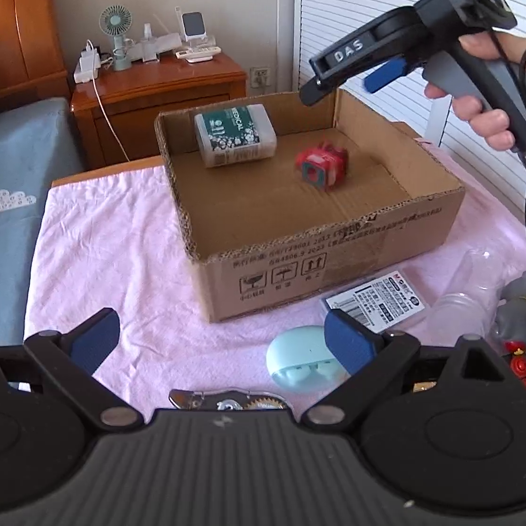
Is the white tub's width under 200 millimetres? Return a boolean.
True
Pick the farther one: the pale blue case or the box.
The box
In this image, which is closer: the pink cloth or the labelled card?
The labelled card
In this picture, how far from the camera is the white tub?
About 380 millimetres
